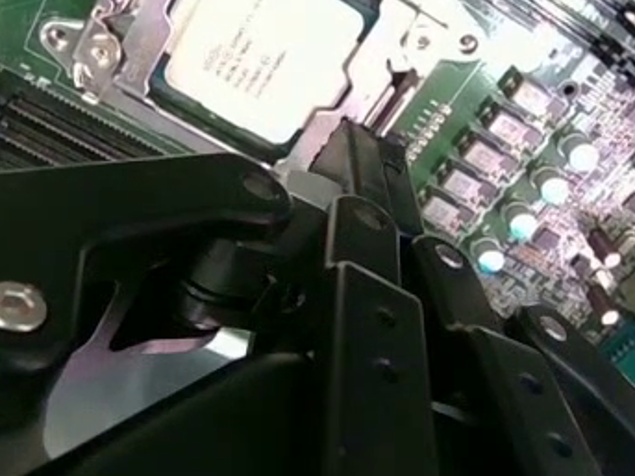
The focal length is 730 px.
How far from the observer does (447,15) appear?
7.45 inches

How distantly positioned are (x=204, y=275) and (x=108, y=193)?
0.021 meters

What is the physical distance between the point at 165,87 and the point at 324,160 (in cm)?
6.4

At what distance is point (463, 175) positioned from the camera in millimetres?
207

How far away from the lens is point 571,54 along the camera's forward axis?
19.6 cm

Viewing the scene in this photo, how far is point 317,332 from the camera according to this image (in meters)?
0.091

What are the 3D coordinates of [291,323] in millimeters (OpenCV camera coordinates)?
(-4, 12, 105)

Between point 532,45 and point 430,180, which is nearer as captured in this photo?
point 532,45

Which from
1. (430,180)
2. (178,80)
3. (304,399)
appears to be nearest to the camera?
(304,399)

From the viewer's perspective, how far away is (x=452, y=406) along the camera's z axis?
0.097 metres

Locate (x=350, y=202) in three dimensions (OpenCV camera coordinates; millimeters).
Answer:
(6, -6, 123)

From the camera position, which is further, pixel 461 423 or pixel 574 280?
pixel 574 280

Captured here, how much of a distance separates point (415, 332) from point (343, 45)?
112mm

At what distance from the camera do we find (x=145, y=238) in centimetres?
9.2

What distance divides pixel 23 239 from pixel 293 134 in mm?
127

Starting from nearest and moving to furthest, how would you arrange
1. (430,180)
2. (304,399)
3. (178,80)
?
(304,399) → (178,80) → (430,180)

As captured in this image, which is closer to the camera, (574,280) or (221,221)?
(221,221)

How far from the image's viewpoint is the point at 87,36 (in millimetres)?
187

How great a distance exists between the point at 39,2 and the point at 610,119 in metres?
0.158

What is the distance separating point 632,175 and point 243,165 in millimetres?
145

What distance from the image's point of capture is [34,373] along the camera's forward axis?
68 millimetres

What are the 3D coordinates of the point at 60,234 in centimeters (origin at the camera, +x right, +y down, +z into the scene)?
(-2.9, 0.0, 8.2)

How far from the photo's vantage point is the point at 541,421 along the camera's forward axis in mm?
86
